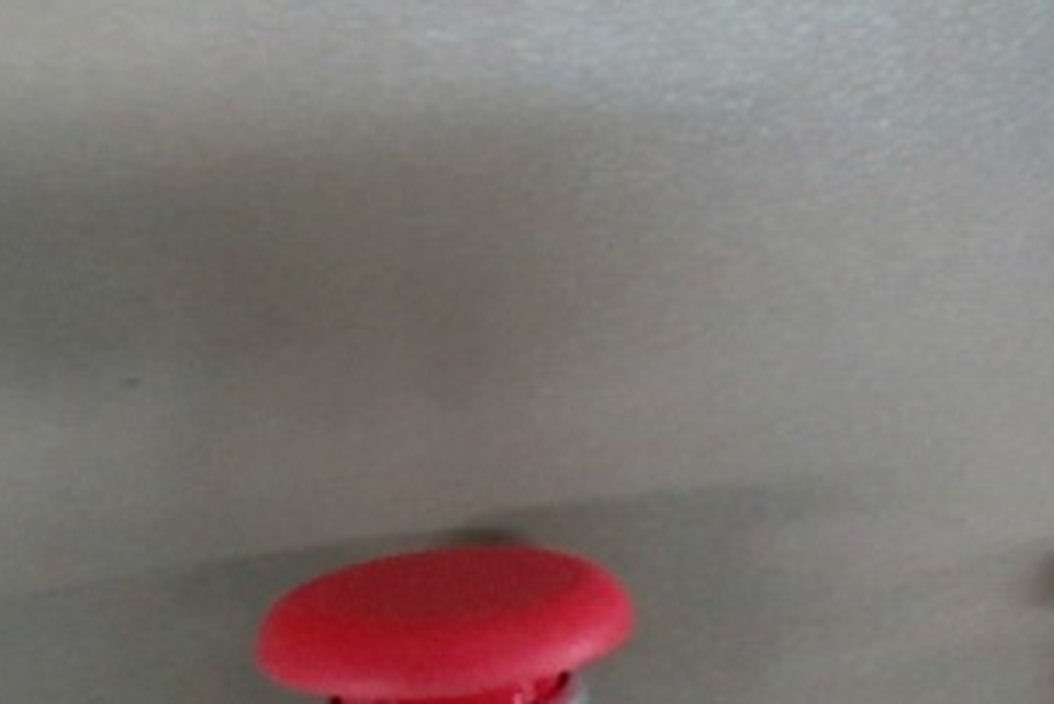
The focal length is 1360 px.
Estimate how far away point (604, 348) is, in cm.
16.2
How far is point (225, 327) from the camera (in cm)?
15.8
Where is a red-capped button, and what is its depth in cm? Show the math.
Location: (439, 639)
Opposite edges: (257, 640), (621, 640)
Apparent size = 621 - 257 = 364 px
Actual size ~ 3.7 cm
Distance from the camera = focal length * actual size / apparent size = 1360 * 3.7 / 364 = 13.8 cm
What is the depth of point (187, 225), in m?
0.154
